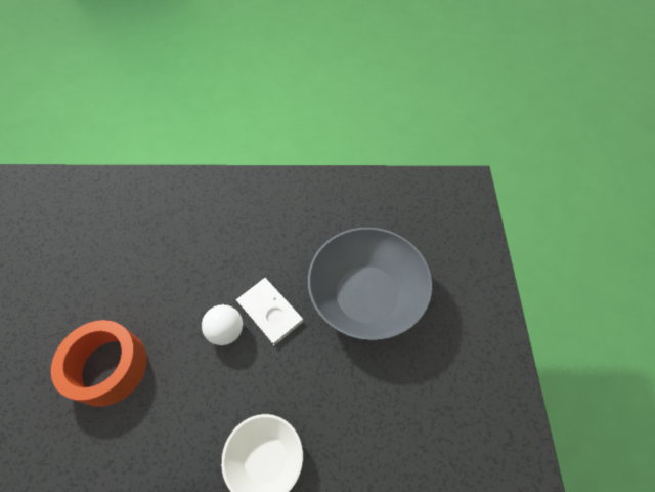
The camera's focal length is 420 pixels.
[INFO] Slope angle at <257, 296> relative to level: 0°
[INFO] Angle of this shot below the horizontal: 60°
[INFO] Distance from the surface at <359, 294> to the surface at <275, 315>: 0.131 meters
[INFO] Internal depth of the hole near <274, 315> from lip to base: 0.006 meters
